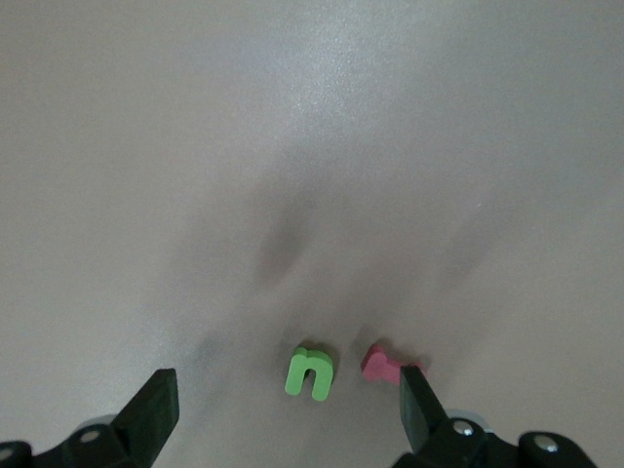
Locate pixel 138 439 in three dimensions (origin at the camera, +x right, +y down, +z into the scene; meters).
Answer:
(-0.054, 0.063, 0.116)

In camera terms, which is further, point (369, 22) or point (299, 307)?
point (299, 307)

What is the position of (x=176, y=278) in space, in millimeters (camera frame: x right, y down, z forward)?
(-72, 22, 197)

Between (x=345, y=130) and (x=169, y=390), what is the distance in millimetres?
135

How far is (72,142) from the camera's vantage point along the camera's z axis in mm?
184

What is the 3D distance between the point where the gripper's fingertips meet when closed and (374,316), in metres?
0.058

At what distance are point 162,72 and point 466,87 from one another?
0.470 feet

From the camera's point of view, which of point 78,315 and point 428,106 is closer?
point 428,106

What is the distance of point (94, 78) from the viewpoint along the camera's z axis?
17.8 centimetres

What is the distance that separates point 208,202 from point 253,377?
3.88 inches

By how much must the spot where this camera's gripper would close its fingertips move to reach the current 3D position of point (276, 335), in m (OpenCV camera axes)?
(-0.009, -0.006, 0.038)

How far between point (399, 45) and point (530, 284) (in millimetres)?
135

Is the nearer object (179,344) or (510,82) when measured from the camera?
(510,82)

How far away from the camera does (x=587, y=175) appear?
0.595 feet

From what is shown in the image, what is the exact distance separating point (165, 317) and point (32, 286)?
73 mm

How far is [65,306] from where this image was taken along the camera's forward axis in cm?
20.1

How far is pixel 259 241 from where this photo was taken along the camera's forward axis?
19.2 centimetres

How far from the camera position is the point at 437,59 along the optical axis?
17.3cm

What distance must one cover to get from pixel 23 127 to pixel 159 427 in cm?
15.8

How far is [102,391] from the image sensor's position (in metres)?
0.211

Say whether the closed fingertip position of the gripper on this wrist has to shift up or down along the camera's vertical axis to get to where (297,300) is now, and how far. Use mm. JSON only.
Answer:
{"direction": "up", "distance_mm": 26}

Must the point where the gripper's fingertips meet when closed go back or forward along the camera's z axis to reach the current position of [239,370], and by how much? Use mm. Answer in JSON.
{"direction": "forward", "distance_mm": 42}

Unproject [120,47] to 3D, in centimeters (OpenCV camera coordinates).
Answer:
(-9.1, -8.8, 17.5)

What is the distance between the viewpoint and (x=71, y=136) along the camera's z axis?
0.184m

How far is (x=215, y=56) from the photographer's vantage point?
6.90 inches
